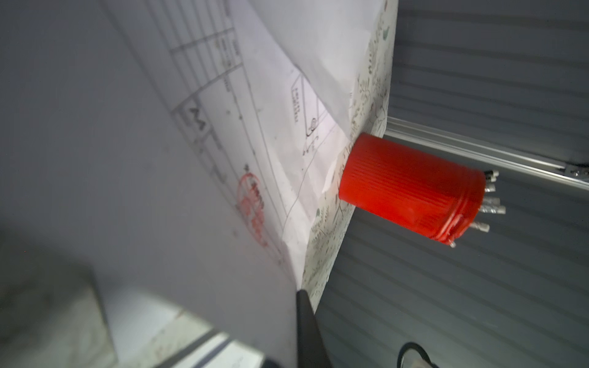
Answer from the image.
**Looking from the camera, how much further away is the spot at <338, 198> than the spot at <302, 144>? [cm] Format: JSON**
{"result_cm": 19.5}

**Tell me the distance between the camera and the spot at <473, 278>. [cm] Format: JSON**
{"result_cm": 53.2}

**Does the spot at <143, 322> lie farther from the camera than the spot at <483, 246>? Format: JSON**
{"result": false}

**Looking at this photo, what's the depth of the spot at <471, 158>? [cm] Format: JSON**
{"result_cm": 56.4}

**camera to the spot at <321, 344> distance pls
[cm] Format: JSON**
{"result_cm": 6.5}

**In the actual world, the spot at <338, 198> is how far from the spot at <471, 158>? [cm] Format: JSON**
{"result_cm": 48.3}

